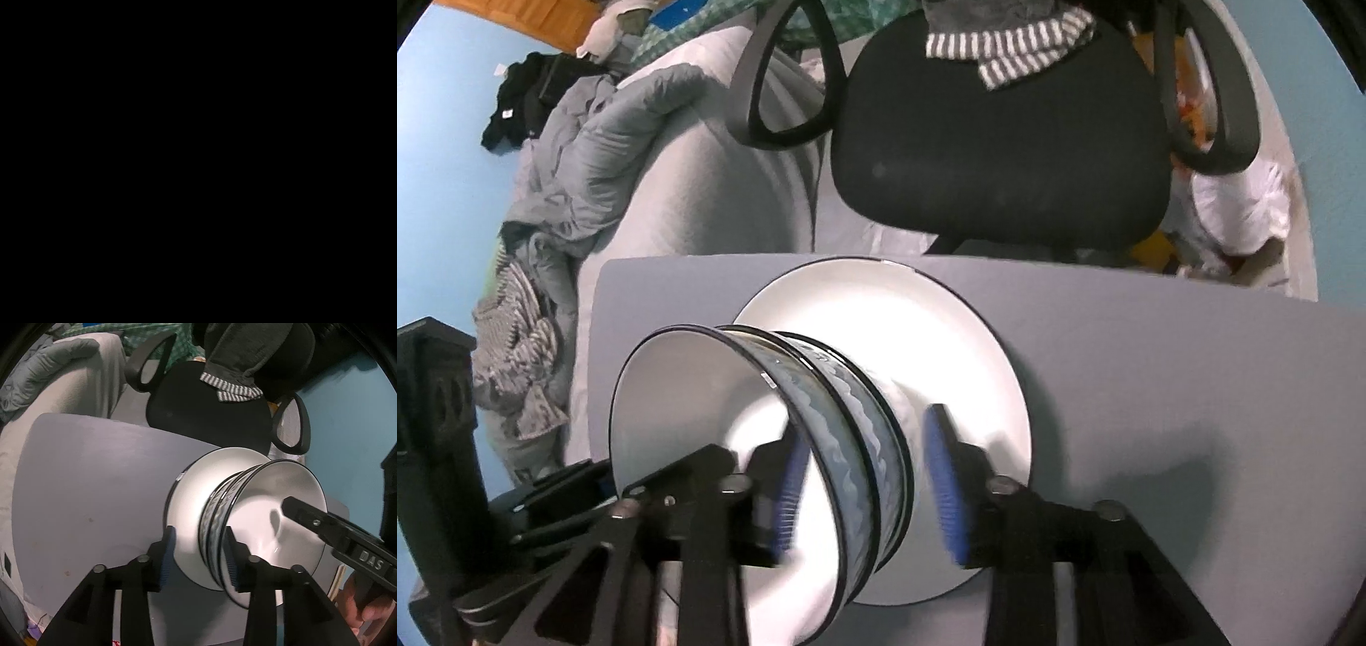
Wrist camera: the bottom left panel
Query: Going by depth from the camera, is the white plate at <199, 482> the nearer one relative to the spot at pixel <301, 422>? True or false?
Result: true
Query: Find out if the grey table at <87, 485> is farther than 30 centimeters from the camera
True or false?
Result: false
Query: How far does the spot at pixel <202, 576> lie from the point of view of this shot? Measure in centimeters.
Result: Around 14.2 centimeters.
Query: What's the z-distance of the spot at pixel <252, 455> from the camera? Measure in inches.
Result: 6.4 inches, roughly.
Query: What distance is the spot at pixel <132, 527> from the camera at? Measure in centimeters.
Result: Estimated at 17.3 centimeters.
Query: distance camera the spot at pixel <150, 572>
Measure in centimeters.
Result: 7.1 centimeters.
